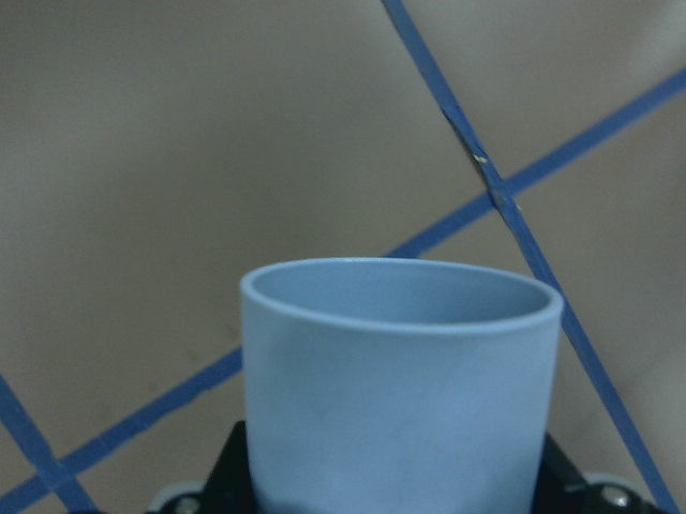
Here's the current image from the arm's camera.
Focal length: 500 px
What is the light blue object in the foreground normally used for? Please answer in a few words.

Holding drinks

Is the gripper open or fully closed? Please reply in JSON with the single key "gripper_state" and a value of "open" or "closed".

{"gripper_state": "open"}

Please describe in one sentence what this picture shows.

A plain light blue cup is held upright at the gripper, above a greyish-brown tiled surface crossed by dark blue lines.

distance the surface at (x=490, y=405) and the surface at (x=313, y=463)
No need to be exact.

41 mm

